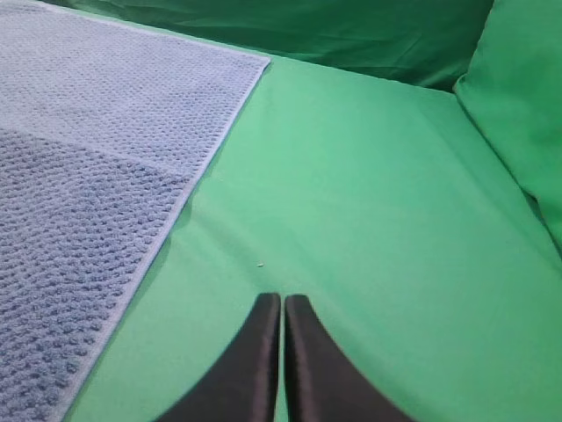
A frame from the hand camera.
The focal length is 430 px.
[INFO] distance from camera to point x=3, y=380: 8.6in
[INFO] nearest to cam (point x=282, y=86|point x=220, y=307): Point x=220, y=307
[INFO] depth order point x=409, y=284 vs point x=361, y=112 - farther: Point x=361, y=112
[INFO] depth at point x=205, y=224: 13.1in
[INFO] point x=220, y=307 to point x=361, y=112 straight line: 14.0in
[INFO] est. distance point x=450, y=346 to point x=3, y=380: 10.1in
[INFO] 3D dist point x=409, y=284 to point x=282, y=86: 13.5in
